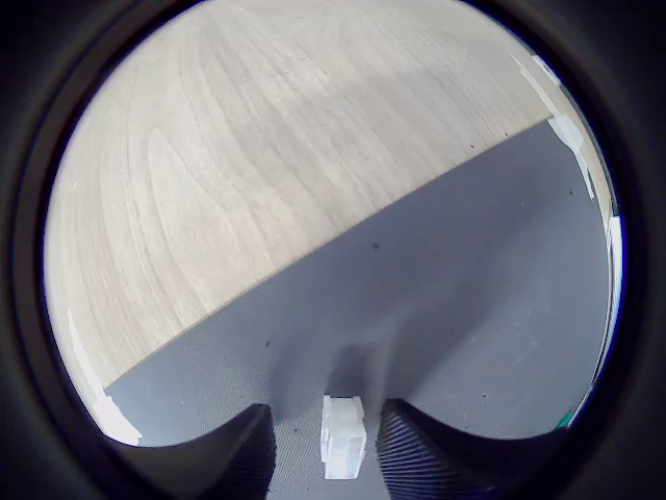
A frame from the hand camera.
> Is the point at 164,197 less than 35 millimeters from the camera?
Options: Yes | No
No
> What's the distance between the point at 332,481 and the point at 161,95?
Options: 386 millimeters | 791 millimeters | 188 millimeters
188 millimeters
> I need to know if the point at 332,481 is closer than 210 millimeters to the camera.
Options: No | Yes
Yes
> Length of the straight line joining the point at 164,197 and the point at 279,241?
Options: 31 millimeters | 46 millimeters
46 millimeters
> Tell me how far into the scene the point at 161,95 sits, measured from the camera.
Options: 81 millimeters | 122 millimeters
81 millimeters
> How far back from the lens is the point at 279,241?
Options: 84 millimeters | 162 millimeters | 605 millimeters | 313 millimeters
84 millimeters
